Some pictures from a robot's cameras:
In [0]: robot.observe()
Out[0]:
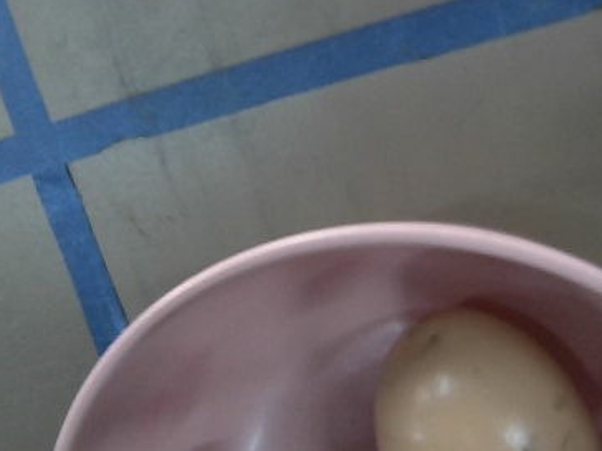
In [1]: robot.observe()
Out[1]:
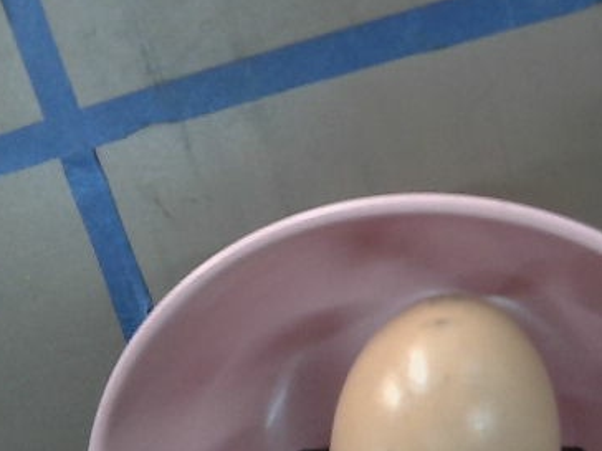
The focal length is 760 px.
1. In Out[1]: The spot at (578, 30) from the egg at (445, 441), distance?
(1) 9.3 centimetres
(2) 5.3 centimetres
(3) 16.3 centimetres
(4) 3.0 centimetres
1
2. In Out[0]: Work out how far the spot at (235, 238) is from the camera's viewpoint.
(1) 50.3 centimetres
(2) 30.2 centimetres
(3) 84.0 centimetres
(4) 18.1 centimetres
4
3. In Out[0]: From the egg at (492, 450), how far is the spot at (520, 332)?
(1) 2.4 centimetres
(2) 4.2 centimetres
1
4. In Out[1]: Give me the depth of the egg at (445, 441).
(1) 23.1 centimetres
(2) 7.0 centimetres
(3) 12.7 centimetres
3
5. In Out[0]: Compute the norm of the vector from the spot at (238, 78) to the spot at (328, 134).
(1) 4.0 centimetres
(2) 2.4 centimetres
2
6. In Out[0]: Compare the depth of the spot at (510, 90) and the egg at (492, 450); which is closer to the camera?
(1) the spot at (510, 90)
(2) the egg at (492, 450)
2
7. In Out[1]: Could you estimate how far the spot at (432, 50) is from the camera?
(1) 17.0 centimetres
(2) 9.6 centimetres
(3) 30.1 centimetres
1
